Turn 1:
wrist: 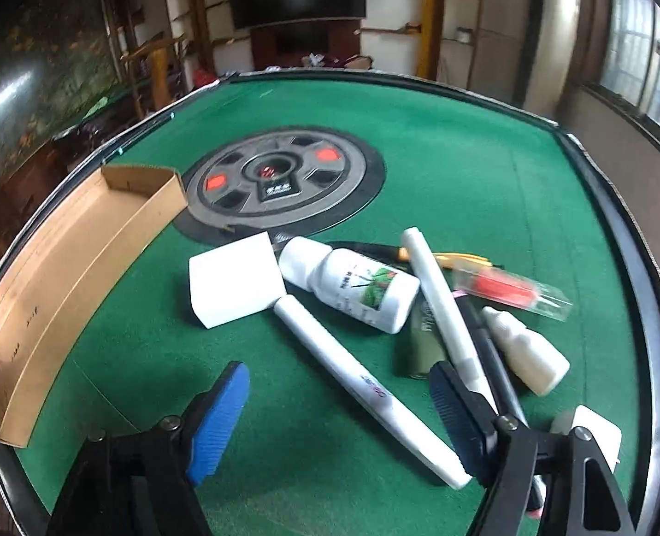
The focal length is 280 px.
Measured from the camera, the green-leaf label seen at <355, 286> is 144 millimeters away.
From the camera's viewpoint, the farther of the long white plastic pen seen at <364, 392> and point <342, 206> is point <342, 206>.
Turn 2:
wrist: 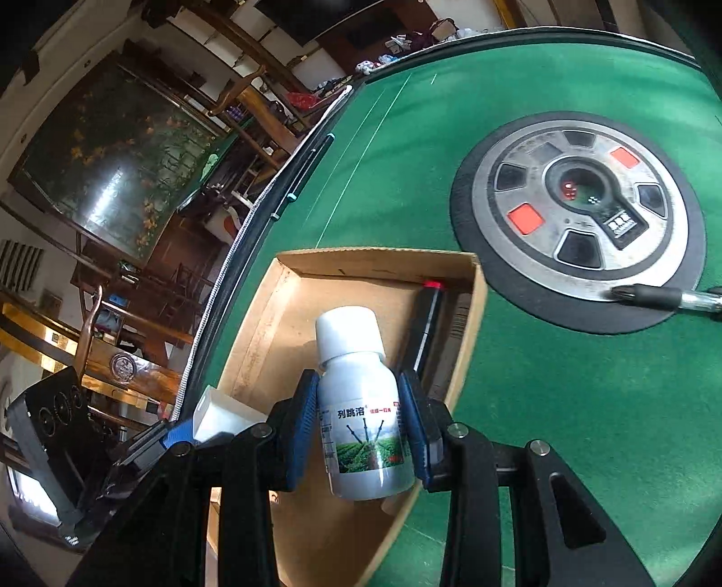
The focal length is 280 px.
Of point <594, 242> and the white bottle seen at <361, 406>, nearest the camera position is the white bottle seen at <361, 406>.
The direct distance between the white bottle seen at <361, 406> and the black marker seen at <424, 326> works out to 82 millimeters.
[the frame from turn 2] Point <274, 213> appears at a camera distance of 390 millimeters.
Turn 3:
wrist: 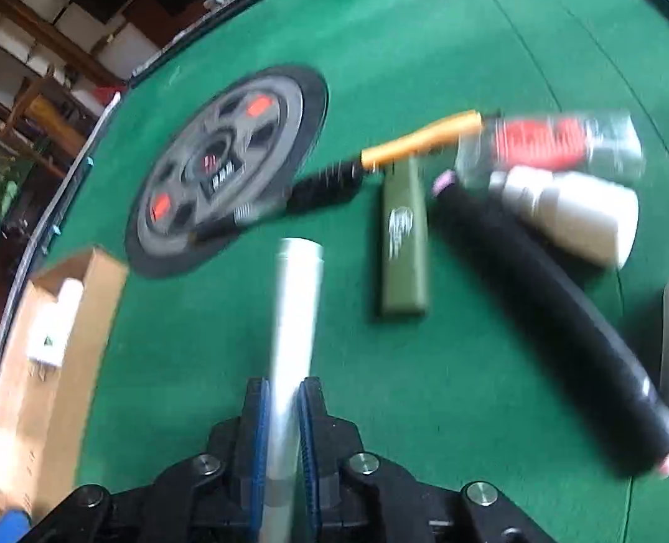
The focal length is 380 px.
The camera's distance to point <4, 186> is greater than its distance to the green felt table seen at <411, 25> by 2104 millimeters.
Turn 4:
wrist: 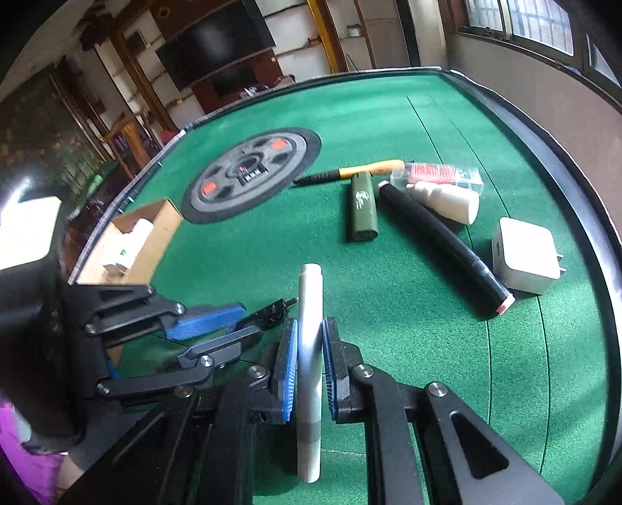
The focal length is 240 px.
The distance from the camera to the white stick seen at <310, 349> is 111 millimeters.
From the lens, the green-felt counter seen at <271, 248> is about 210 millimeters away.
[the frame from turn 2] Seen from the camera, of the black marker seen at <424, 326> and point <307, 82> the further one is point <307, 82>.
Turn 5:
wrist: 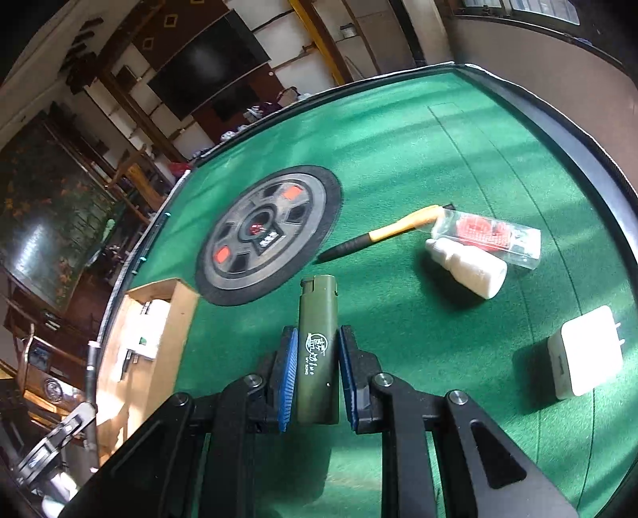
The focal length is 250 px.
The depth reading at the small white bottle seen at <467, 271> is 139 millimeters.
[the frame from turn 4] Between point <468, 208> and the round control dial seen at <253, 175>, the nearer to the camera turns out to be point <468, 208>.
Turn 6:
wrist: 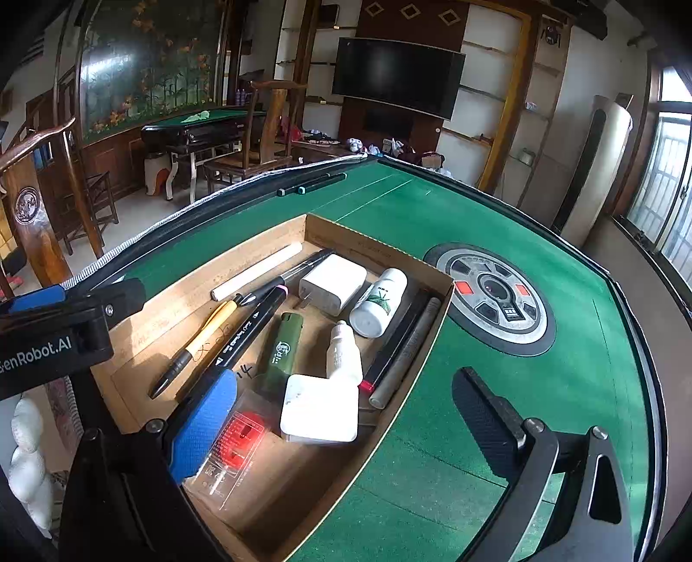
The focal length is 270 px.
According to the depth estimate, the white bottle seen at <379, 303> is 230 millimeters from the camera.
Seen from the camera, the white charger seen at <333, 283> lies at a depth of 249 millimeters.
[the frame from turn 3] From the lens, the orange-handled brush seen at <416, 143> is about 187 millimeters away.
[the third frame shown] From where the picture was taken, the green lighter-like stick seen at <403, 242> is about 159 millimeters away.
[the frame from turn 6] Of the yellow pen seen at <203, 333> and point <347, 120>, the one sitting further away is point <347, 120>.
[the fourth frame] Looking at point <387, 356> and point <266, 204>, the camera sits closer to point <387, 356>.
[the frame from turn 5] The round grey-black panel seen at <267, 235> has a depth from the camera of 286 millimeters.
